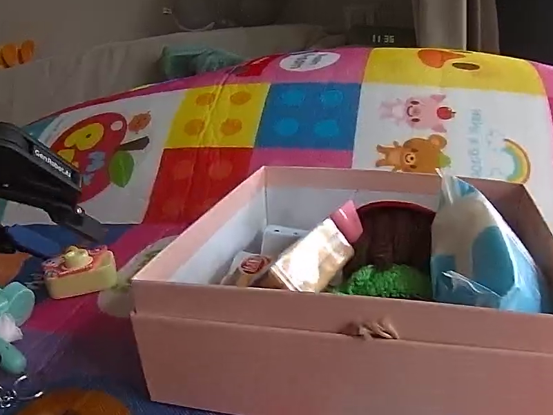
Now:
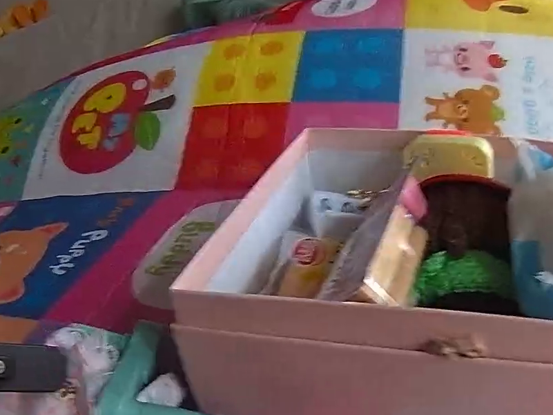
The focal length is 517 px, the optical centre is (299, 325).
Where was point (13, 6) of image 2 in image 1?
[2, 46]
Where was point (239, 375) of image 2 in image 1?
[186, 360]
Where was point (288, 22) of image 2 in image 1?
[257, 74]
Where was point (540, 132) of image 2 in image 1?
[482, 176]
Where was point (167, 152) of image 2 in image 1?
[138, 189]
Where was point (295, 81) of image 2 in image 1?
[259, 128]
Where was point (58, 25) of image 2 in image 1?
[43, 68]
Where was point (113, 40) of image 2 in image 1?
[95, 87]
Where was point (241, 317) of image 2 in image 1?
[189, 305]
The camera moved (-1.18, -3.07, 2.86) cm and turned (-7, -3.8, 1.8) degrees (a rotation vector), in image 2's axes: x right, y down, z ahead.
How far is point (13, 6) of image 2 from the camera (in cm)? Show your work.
Same point in image 1: (2, 46)
Lens distortion: too large to triangulate
Estimated depth ≈ 126.3 cm
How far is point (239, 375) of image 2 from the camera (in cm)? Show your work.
Same point in image 1: (186, 360)
Lens distortion: small
With the camera's turn undone = (186, 360) rotated by (7, 3.8, -1.8) degrees = (222, 300)
Parallax in y = 300 - 375 = -75 px
Pixels from centre = 300 - 325 = -25 px
Depth = (focal length · move down - pixels from centre · move ahead) / parallax = (517 · (-3.07) - (-25) · 2.86) / (-75) = (-1587.19 - (-71.5)) / (-75) = -1515.69 / (-75) = 20.2 cm
